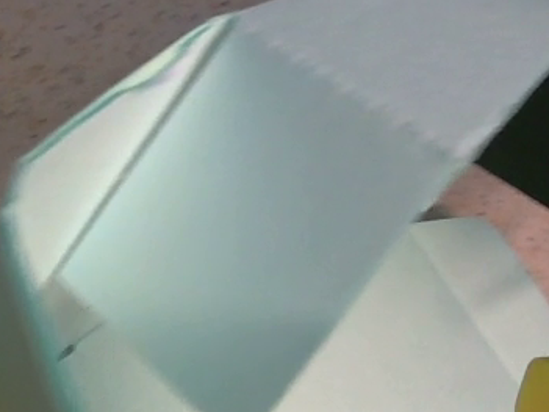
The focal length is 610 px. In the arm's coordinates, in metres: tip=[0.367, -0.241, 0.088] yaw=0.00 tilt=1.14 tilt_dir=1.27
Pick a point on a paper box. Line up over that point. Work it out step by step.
Paper box: pixel (224, 323)
Spot straight below the gripper: (216, 386)
Offset right in the picture ≈ -0.011 m
Offset up in the picture ≈ 0.003 m
Picture right, in the arm's axes = (cos(yaw), sin(yaw)) = (cos(0.00), sin(0.00)) = (1.000, 0.000)
Picture up, in the arm's axes = (-sin(yaw), cos(yaw)) = (0.000, 1.000)
Move = offset right × picture right + offset up × picture up = -0.011 × (1.000, 0.000) + 0.003 × (0.000, 1.000) = (-0.011, 0.003) m
Goal = tip + move = (0.367, -0.241) + (-0.011, 0.003) = (0.356, -0.238) m
Distance to move = √((-0.011)² + 0.003²) = 0.011 m
Lined up before moving (within 0.02 m)? 0.011 < 0.02, so yes
